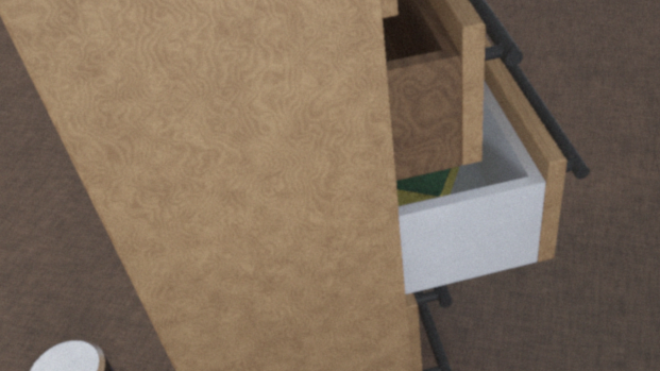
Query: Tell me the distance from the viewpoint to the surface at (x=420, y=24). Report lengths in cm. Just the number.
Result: 42.9
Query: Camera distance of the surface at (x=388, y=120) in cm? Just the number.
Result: 38.0
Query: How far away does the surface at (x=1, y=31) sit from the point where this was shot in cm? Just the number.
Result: 132.0
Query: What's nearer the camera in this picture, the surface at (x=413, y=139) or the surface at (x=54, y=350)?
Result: surface at (x=413, y=139)
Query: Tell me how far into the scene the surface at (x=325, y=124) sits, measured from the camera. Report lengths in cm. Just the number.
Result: 37.4
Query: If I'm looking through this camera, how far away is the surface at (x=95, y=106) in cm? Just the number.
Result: 34.2
